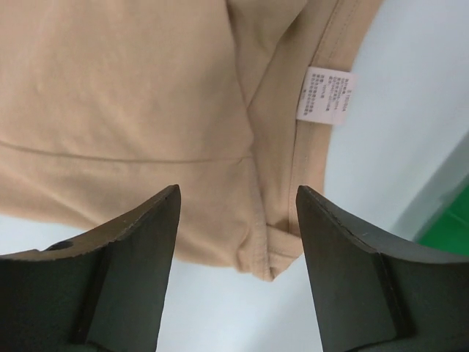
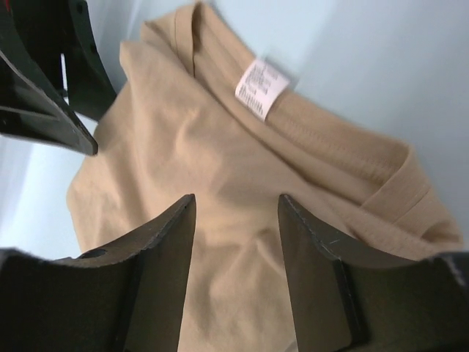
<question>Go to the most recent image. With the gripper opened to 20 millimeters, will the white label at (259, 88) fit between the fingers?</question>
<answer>no</answer>
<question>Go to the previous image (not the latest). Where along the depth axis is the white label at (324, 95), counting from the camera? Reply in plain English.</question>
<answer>The camera depth at the white label at (324, 95) is 179 millimeters.</answer>
